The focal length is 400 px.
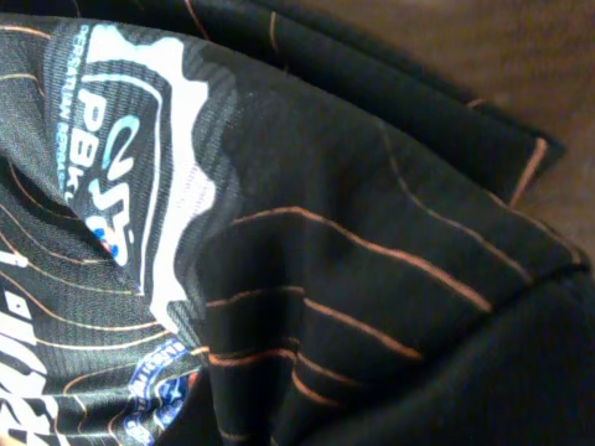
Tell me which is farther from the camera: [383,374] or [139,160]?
[139,160]

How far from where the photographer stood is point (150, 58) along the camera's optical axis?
0.294ft

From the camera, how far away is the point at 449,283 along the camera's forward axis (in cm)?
6.8

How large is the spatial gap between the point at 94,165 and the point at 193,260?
0.127 ft

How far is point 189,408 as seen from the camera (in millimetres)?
63

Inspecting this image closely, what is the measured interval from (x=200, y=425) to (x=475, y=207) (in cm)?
5.8

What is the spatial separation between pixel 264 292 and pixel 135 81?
5.8 centimetres

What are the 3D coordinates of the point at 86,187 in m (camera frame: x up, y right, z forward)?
(0.009, -0.055, 0.099)

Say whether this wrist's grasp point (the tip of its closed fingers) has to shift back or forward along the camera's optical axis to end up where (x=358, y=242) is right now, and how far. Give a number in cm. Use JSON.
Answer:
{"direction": "back", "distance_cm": 2.0}

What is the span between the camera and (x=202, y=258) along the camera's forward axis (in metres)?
0.085

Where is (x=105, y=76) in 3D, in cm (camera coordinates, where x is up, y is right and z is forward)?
(3.6, -4.7, 9.3)

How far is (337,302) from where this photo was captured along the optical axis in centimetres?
7.2

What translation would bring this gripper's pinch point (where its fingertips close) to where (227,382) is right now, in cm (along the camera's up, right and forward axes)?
(0.6, -0.3, -2.3)

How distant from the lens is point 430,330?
67mm

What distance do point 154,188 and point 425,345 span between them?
64 millimetres

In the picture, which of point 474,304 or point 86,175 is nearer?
point 474,304

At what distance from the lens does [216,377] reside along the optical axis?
0.237 feet

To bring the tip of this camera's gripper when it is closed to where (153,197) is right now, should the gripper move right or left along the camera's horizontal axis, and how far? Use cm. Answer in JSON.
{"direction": "left", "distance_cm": 2.4}

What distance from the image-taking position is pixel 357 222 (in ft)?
0.249

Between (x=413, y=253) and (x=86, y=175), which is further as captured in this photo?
(x=86, y=175)

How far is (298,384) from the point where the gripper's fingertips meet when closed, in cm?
2.7

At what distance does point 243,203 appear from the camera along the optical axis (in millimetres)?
82

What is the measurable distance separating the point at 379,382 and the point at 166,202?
57mm

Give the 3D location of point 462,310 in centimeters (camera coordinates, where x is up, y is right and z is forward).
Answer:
(-1.4, 2.6, 6.7)

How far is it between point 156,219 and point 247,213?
0.023 m
